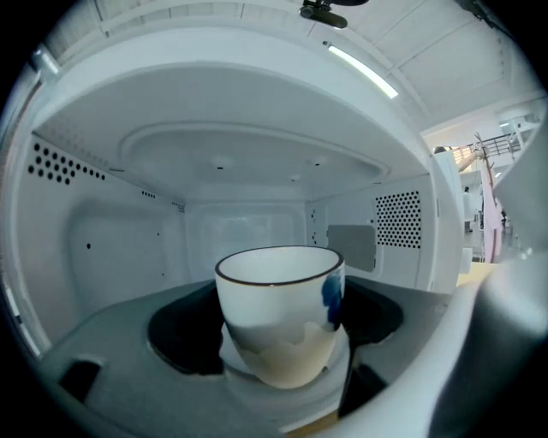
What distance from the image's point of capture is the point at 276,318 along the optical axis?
52 mm

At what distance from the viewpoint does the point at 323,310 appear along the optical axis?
0.055 m

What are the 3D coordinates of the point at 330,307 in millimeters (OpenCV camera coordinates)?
(29, 47, 57)

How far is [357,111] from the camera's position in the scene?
63mm

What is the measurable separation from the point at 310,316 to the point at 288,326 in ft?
0.039

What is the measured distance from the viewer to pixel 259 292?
0.052 metres

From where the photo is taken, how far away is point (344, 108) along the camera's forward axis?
6.2 cm

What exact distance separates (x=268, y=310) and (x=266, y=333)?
0.62 inches

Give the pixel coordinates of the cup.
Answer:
(279, 282)

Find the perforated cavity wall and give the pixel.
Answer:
(397, 219)

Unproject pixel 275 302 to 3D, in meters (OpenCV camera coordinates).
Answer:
(0.000, 0.038, 0.052)

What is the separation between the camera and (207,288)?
68mm

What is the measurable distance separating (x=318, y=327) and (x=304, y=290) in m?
0.027

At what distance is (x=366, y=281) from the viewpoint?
0.063 metres

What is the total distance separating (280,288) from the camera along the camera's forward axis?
0.168 feet

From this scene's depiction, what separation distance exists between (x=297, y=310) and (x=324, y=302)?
1.4 centimetres
